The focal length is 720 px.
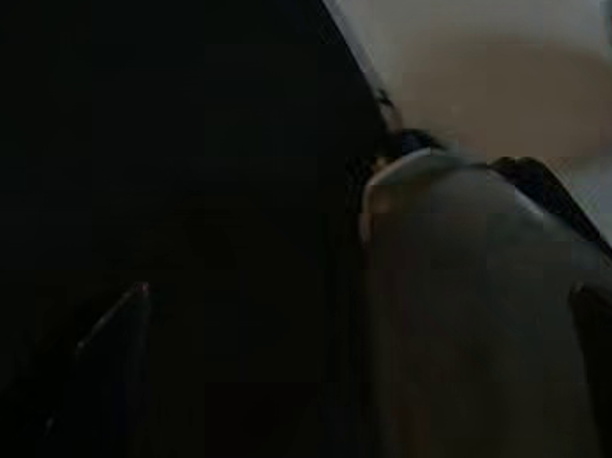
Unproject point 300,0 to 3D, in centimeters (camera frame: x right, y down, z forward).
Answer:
(-0.4, -17.4, 54.8)

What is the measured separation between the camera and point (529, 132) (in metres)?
0.57

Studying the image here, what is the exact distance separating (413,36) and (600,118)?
0.17m

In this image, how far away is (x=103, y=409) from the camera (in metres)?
0.09

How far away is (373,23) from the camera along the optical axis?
1.817 ft

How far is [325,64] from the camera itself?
0.55m

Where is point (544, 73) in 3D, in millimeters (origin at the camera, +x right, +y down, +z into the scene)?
(188, -123, 560)

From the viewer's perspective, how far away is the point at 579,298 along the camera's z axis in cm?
10.5

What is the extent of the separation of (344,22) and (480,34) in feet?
0.34

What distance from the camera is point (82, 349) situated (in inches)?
3.42

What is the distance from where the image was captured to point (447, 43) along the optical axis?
1.810 feet

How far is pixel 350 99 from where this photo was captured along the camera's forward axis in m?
0.55

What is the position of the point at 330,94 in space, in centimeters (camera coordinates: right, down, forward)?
(1.9, -10.4, 55.2)

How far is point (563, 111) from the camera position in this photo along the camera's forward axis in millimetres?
569
